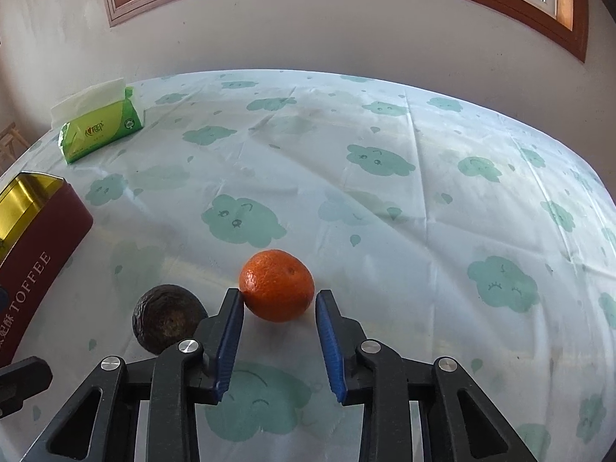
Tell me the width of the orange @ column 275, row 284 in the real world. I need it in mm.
38 mm
